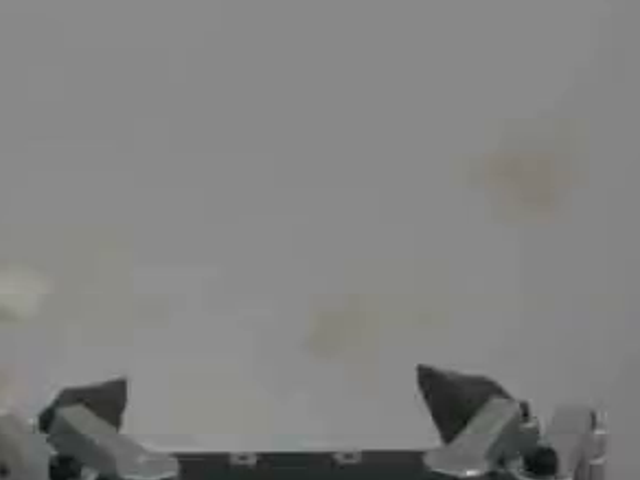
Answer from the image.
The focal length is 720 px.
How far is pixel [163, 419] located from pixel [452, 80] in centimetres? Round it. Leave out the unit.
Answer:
43
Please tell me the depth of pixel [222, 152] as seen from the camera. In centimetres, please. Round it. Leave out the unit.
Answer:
67
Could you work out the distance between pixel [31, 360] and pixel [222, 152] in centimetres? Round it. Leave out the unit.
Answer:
28
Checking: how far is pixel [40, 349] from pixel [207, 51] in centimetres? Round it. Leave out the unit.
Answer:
34
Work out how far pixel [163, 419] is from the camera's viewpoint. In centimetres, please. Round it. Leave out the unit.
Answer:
70
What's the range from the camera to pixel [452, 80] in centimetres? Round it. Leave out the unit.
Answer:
67
